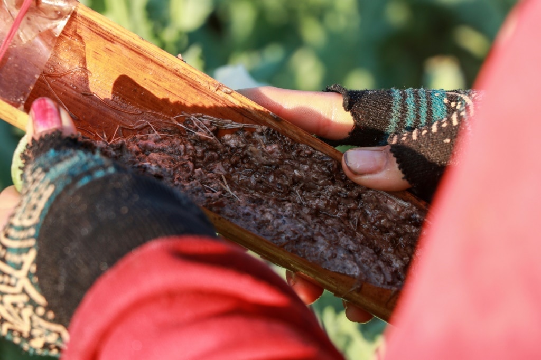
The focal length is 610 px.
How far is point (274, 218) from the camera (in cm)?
24.6
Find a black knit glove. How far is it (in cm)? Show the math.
Location: (409, 128)
Endpoints: (326, 90), (455, 140)
Apparent span = sqrt((455 - 326)^2 + (140 - 90)^2) = 138 px
Actual span: about 6.3 cm
Distance = focal length * actual span / apparent span = 610 * 6.3 / 138 = 27.8 cm
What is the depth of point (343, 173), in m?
0.27
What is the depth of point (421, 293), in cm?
14.6
